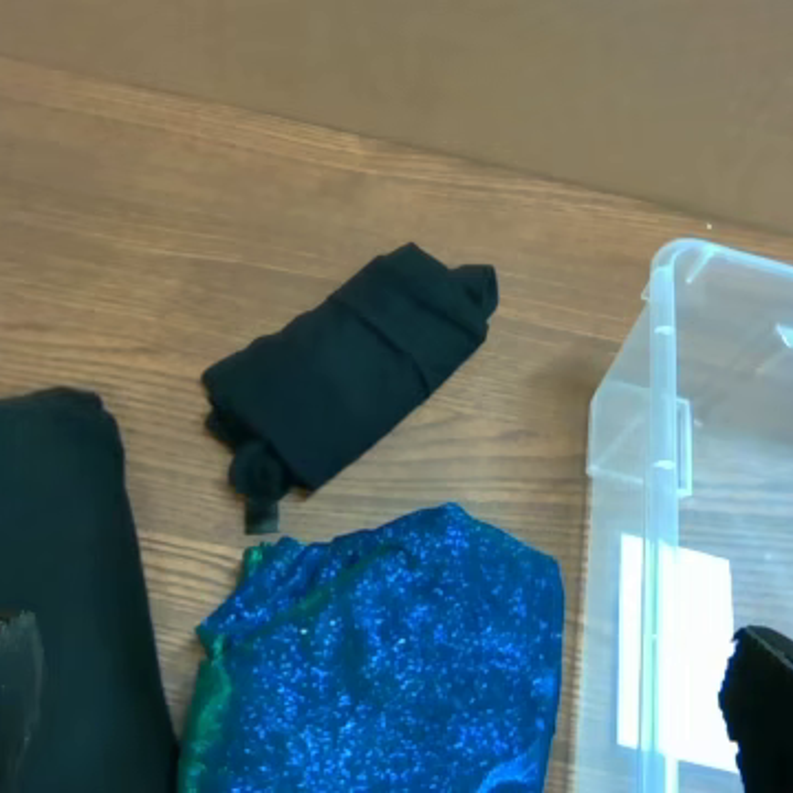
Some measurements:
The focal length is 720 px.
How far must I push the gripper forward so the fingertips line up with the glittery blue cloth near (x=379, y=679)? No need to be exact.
About 16cm, forward only.
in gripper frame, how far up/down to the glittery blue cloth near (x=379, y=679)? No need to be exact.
It's 18cm down in the gripper's frame.
